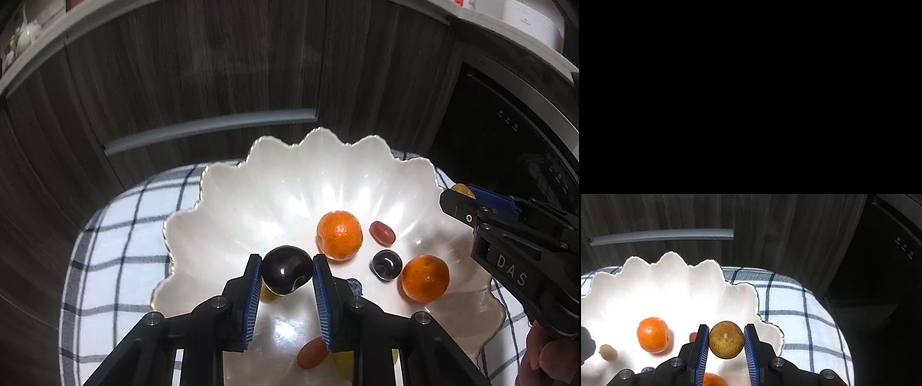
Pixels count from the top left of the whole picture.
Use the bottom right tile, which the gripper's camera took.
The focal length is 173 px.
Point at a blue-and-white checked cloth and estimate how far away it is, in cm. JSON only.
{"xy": [802, 314], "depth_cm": 23.6}
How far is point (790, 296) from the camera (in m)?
0.26
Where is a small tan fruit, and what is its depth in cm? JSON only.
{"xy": [608, 352], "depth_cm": 17.0}
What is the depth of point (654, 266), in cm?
23.3
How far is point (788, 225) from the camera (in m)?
0.49
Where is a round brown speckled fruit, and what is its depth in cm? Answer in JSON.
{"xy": [726, 340], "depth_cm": 10.8}
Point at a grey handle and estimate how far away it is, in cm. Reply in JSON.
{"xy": [663, 237], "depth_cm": 52.0}
